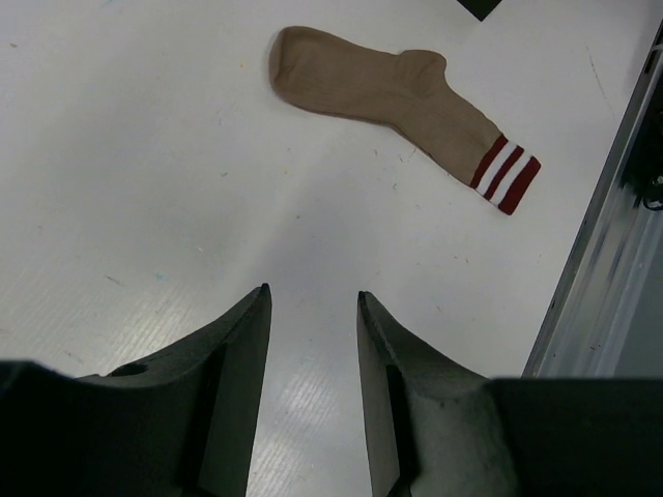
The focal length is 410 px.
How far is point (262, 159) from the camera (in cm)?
37.0
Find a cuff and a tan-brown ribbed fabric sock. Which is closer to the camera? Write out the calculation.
Cuff: at (505, 173), depth ≈ 43.0 cm
Tan-brown ribbed fabric sock: at (321, 72), depth ≈ 38.8 cm
Comparison: 38.8 < 43.0
Closer: tan-brown ribbed fabric sock
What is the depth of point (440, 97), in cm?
42.2
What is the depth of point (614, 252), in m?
0.466
